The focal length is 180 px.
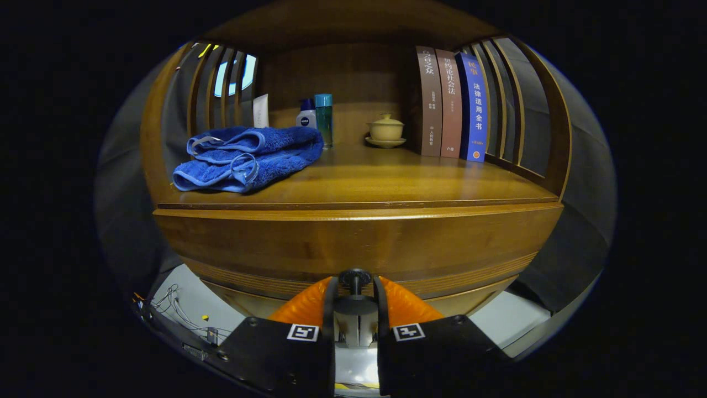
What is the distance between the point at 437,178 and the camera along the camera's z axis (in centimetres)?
17.0

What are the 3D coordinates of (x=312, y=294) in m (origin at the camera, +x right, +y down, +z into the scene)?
(-0.030, 0.067, 0.104)

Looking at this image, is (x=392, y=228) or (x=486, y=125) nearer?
(x=392, y=228)

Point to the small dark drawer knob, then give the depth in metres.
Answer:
(354, 276), 0.127 metres

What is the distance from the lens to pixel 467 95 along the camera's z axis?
20.8 cm

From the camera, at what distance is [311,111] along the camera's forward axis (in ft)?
1.103

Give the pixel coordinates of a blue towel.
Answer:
[248,157]

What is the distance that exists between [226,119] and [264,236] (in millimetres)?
328

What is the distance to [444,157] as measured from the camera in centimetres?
28.1

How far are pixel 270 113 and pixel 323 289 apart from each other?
0.486 meters

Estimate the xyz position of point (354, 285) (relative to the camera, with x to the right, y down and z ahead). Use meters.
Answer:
(-0.002, 0.066, 0.120)

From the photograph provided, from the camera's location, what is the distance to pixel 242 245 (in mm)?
123

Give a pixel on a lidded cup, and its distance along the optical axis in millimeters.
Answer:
(385,130), 327 millimeters

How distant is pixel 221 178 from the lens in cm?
14.0

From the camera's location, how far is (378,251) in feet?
0.405

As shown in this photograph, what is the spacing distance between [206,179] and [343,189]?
14.8cm

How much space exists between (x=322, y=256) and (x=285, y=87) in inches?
18.94

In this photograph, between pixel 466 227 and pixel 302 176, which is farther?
pixel 302 176

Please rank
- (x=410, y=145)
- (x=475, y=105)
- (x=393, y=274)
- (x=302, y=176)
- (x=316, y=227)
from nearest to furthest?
(x=316, y=227)
(x=393, y=274)
(x=302, y=176)
(x=475, y=105)
(x=410, y=145)

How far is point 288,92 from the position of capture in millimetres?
352
